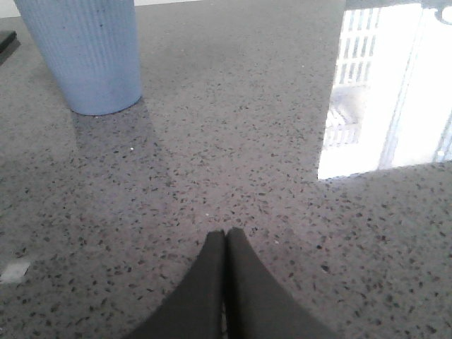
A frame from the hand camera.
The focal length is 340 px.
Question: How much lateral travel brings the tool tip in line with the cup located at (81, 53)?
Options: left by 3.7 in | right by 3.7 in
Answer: left by 3.7 in

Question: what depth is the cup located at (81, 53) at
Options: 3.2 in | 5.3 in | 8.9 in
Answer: 8.9 in

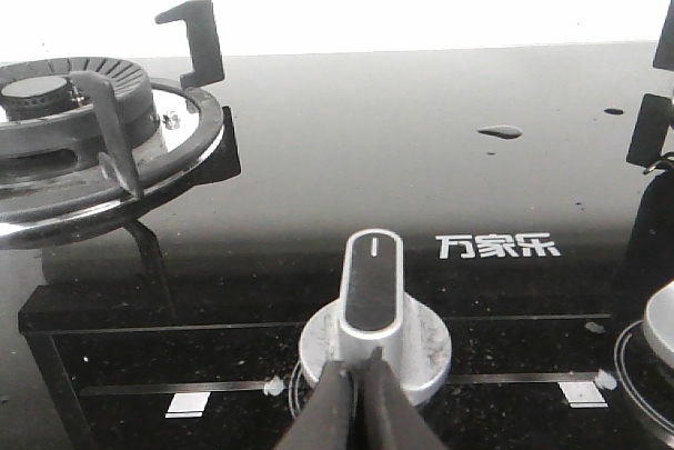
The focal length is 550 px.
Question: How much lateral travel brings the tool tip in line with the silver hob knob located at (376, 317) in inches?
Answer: right by 0.2 in

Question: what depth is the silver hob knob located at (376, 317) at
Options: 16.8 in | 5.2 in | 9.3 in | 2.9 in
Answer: 5.2 in

